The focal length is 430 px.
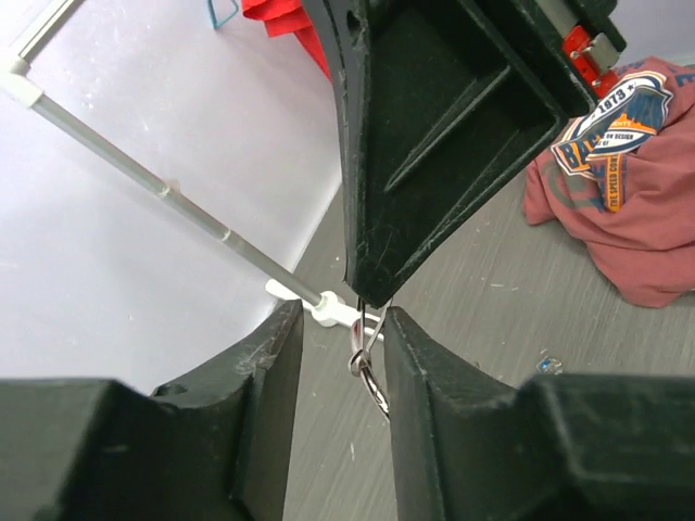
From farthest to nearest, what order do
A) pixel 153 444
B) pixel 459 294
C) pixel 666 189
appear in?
1. pixel 459 294
2. pixel 666 189
3. pixel 153 444

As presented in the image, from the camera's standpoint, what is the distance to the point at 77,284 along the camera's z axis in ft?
2.144

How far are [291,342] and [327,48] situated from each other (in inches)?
3.81

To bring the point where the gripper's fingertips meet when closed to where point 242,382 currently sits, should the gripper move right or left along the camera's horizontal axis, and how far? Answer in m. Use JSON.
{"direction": "left", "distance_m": 0.017}

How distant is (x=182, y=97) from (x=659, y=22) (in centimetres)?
73.8

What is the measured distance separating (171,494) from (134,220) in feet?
2.403

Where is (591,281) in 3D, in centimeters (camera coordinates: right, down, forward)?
(30.0, 2.4, 51.9)

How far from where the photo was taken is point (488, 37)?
112mm

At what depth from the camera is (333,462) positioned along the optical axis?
614 mm

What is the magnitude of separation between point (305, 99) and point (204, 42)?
226 mm

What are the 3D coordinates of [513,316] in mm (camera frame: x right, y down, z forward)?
(218, 71, 558)

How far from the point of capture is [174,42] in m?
0.692

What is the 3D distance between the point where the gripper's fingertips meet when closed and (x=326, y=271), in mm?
683

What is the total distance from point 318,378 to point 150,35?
615 millimetres

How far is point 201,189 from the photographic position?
0.764m

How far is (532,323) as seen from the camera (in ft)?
1.766

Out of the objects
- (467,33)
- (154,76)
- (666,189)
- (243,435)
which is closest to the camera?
(243,435)

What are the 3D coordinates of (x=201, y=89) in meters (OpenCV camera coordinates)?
(-0.255, -0.301, 0.734)

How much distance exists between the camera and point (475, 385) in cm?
7.7

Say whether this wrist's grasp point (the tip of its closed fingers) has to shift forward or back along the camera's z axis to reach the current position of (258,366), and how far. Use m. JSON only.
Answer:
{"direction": "back", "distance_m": 0.062}

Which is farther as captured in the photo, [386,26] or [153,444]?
[386,26]

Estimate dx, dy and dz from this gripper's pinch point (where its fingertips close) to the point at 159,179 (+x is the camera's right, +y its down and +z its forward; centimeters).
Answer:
(-23.0, -11.9, 37.1)

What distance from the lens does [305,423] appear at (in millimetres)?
680

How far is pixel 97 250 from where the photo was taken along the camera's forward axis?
665 millimetres

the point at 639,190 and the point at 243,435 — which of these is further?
the point at 639,190

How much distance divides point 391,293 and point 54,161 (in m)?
0.665

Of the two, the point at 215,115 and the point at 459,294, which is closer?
the point at 459,294
